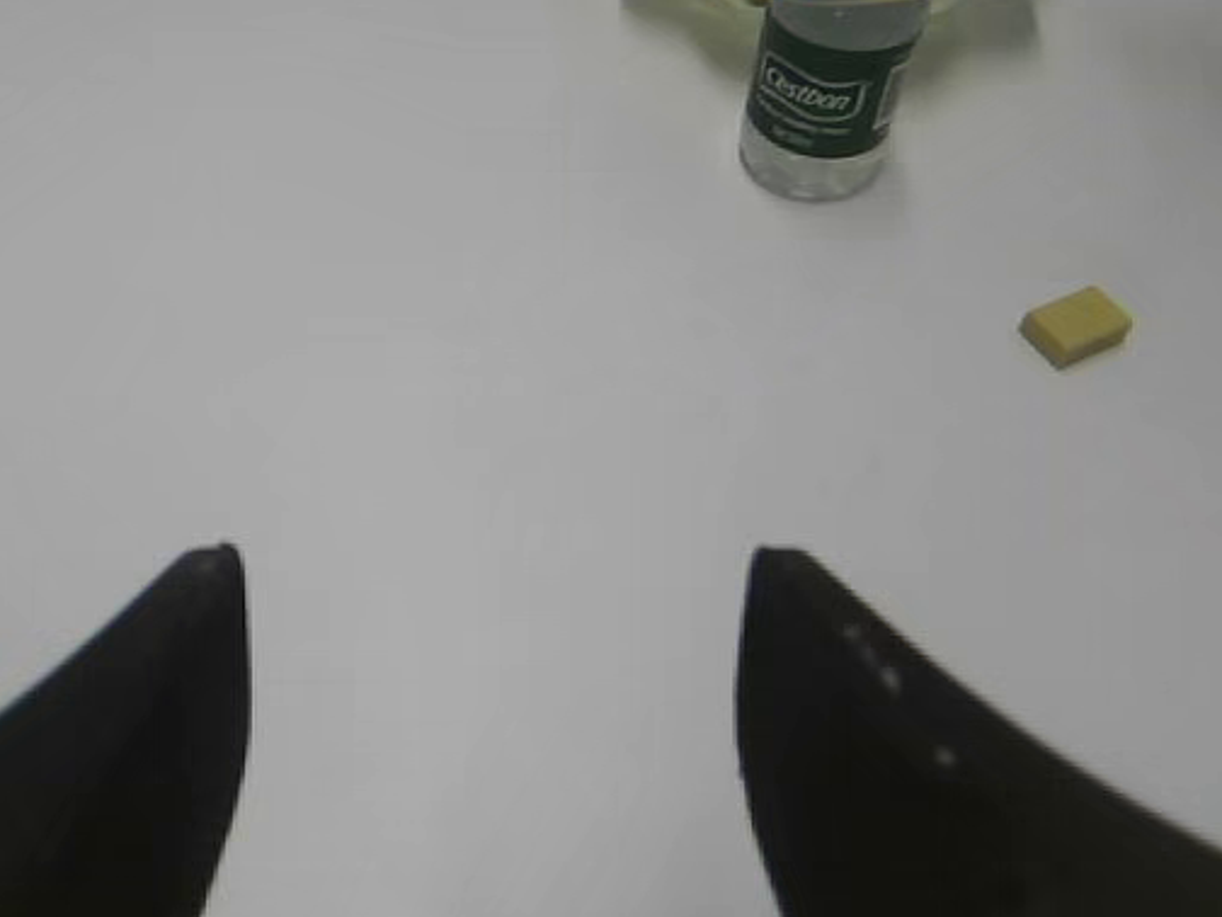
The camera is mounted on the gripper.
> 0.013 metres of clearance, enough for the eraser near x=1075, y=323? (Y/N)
N
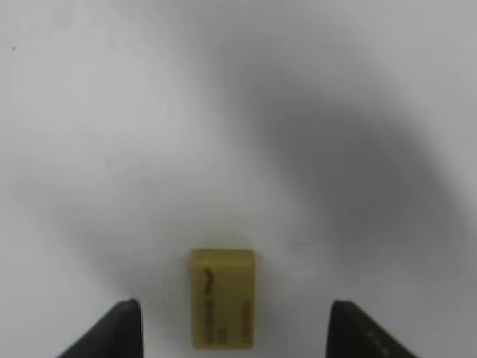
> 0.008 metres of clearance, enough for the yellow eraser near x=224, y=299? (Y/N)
N
